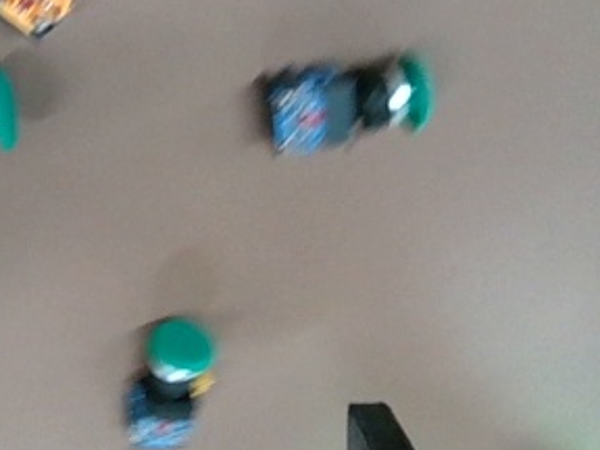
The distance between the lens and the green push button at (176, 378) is 45 centimeters.
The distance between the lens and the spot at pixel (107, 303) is 45 centimeters.
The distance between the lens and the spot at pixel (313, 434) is 56 centimeters.
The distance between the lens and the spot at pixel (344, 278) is 49 centimeters.
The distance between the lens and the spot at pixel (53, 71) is 36 centimeters.
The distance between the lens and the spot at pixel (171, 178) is 42 centimeters.
